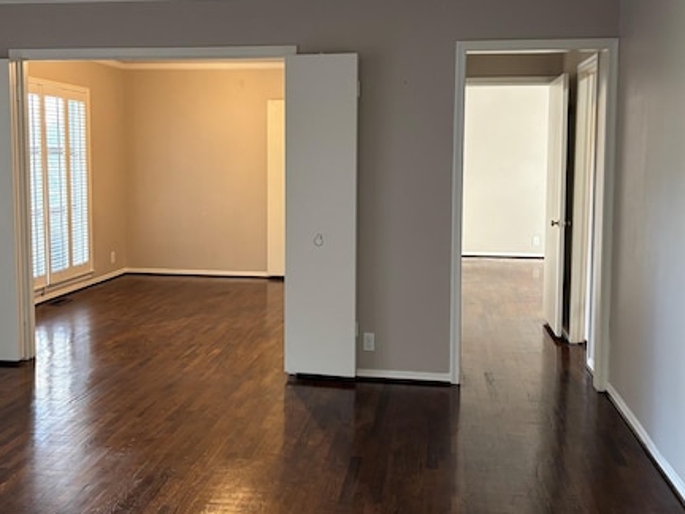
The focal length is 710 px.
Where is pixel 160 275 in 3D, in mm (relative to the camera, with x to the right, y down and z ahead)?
(-2286, 226, 8915)

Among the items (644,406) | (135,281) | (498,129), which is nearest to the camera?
(644,406)

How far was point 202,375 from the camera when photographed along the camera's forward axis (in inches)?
194

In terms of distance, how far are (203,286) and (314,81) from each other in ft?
13.9

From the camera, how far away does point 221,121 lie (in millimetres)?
8654

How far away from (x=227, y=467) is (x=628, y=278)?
8.07ft

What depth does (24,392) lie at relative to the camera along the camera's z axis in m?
4.55

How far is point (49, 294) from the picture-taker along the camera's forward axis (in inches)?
288

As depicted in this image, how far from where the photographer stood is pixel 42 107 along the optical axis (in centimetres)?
694

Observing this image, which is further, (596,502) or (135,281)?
(135,281)

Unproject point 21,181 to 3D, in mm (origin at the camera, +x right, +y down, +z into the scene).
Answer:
(-2320, -543, 5037)

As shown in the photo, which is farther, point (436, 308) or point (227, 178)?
point (227, 178)

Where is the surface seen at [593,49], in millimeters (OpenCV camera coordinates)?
(1590, -1315, 4542)

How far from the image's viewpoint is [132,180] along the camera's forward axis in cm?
886

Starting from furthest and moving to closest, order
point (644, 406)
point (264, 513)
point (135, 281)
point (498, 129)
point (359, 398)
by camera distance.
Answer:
point (498, 129), point (135, 281), point (359, 398), point (644, 406), point (264, 513)

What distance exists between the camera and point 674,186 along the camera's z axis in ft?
11.0

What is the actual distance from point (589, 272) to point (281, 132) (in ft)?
15.0

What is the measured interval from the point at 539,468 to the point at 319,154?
2294 millimetres

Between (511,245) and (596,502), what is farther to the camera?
(511,245)

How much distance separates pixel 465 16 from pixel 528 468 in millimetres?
2764

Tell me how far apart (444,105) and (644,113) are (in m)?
1.24

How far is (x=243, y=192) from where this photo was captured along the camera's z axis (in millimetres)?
8749

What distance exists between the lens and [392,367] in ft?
16.2
